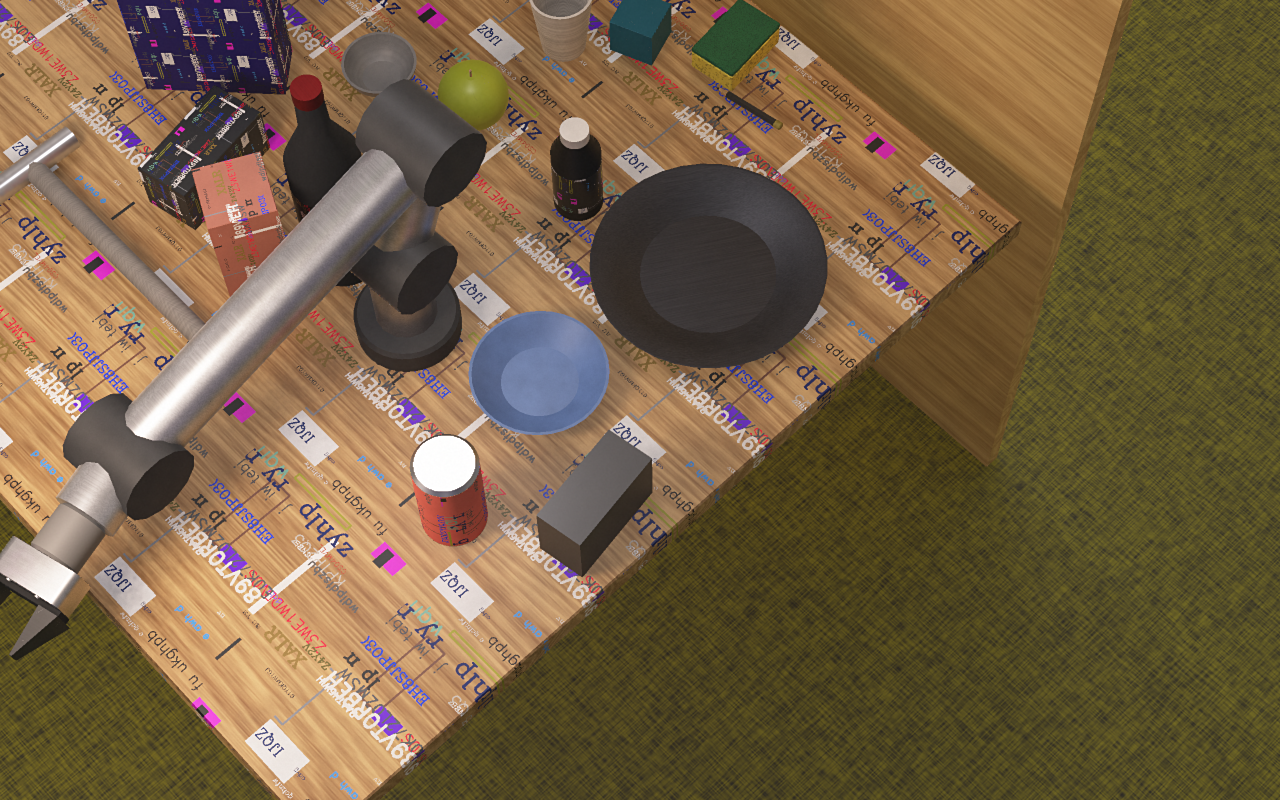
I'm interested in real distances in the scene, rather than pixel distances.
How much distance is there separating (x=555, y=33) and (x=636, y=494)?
0.544 meters

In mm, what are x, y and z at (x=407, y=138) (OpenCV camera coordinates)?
(-212, -239, 2081)

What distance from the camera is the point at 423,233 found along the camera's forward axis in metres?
2.170

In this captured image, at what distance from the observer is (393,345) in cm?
230.1

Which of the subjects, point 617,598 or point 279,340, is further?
point 617,598

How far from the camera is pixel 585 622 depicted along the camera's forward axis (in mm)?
2910

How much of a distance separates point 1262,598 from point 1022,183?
0.763 m

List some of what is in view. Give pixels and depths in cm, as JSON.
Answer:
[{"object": "block", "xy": [595, 503], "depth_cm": 217.2}, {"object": "bottle", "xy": [576, 171], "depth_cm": 232.6}]

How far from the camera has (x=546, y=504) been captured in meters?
2.172

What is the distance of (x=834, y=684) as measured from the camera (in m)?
2.869

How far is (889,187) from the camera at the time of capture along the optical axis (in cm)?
242.5

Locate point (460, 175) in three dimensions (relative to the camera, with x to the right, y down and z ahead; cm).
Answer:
(-16.7, -20.9, 212.1)

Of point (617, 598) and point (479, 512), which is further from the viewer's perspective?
point (617, 598)

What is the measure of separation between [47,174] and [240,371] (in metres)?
0.442

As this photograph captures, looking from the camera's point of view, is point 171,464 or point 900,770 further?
point 900,770

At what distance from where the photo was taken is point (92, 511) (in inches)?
82.65

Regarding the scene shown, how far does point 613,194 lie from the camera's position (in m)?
2.424

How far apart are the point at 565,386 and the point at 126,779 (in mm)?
895
